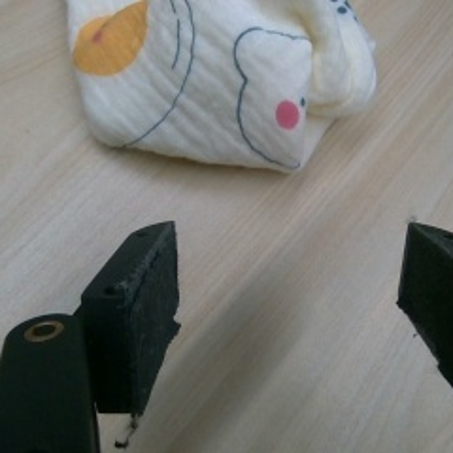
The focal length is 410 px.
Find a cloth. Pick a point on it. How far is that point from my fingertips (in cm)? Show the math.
Where the fingertips would meet: at (289, 253), depth ≈ 11.4 cm
Cloth: at (219, 80), depth ≈ 12.6 cm
Forward = object depth - fingertip depth = 12.6 - 11.4 = 1.2 cm
Right of the fingertips ≈ -2.0 cm
Down from the fingertips ≈ -5.3 cm
Straight-line distance = √(forward² + right² + down²) = √(1.2² + (-2.0)² + (-5.3)²) = 5.8 cm
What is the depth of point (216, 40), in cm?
12.4
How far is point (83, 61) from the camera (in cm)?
13.9
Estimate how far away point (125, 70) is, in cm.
13.4
